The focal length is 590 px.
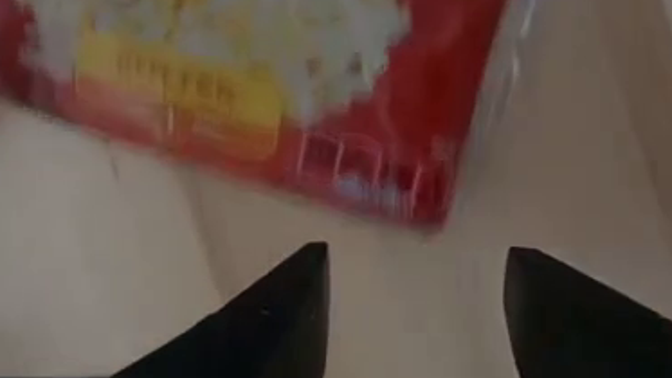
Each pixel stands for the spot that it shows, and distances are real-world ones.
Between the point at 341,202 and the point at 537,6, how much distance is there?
71 mm

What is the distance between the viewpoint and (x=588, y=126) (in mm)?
145

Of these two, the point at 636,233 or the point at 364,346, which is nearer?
the point at 636,233

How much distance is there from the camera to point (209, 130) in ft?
0.53

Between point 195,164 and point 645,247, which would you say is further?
point 195,164

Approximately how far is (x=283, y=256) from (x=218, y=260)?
0.02 m

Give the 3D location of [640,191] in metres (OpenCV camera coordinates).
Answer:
(0.078, 0.001, 0.144)

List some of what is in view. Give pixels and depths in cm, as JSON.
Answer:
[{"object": "bag", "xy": [251, 6], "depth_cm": 15.1}]

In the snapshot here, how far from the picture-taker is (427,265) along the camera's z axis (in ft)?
0.54

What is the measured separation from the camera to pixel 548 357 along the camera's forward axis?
0.277ft

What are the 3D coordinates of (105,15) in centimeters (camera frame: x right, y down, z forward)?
(-6.4, -4.8, 16.4)

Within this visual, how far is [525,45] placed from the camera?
0.478 feet

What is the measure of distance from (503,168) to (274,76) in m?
0.07

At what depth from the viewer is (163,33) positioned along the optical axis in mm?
160

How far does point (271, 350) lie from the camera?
67mm

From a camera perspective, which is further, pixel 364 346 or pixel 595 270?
pixel 364 346

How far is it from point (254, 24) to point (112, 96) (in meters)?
0.05

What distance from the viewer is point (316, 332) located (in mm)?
88
